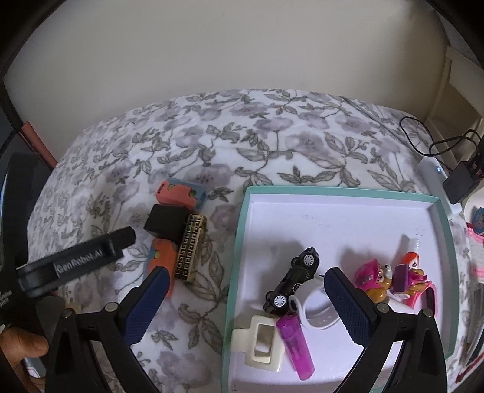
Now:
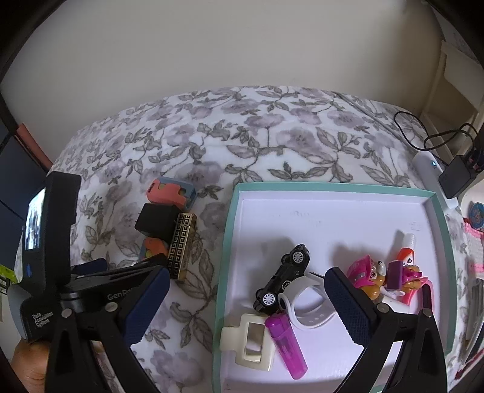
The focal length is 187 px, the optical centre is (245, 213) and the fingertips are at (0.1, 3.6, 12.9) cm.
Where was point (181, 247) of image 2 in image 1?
[191, 248]
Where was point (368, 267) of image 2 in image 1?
[375, 270]
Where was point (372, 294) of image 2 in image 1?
[378, 296]
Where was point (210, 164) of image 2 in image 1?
[220, 166]
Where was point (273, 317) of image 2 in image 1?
[284, 319]
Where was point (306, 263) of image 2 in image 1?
[316, 266]
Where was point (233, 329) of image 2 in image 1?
[243, 330]
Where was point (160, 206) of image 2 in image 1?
[169, 207]
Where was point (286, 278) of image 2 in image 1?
[297, 280]
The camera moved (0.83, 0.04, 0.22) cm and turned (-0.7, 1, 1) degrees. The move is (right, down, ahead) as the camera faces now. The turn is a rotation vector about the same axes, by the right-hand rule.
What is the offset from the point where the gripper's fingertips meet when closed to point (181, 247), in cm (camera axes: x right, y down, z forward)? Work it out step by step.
In image 1: (191, 248)
Lens distortion: small
With the camera's turn undone = (191, 248) rotated by (0.7, -1, -1) degrees = (188, 247)
Disparity in x = 188 - 181 = 7 px, too small to triangulate
Depth by eye ≈ 19.7 cm
Right of the camera ≈ -7.1 cm
Down from the camera ≈ 3.8 cm
Offset = (right, down, depth) - fingertips = (-7.1, 3.8, 19.7) - (0.1, 3.6, 12.9) = (-7.2, 0.2, 6.8) cm
Between the fingers? no
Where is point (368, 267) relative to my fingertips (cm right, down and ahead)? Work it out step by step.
In image 1: (375, 270)
Lens distortion: too large to triangulate
Depth by eye ≈ 13.5 cm
Right of the camera ≈ 10.9 cm
Down from the camera ≈ 4.8 cm
Offset = (right, down, depth) - fingertips = (10.9, 4.8, 13.5) - (0.1, 3.6, 12.9) = (10.8, 1.2, 0.6) cm
Between the fingers? no
